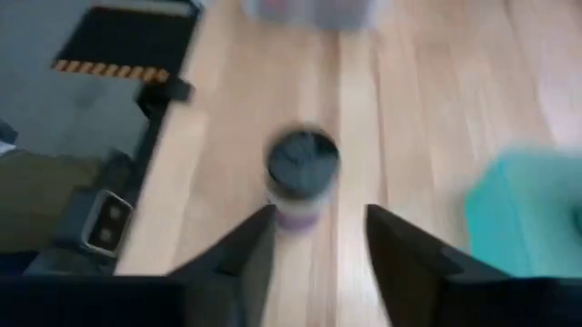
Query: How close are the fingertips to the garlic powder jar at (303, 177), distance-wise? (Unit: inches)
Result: 2.4
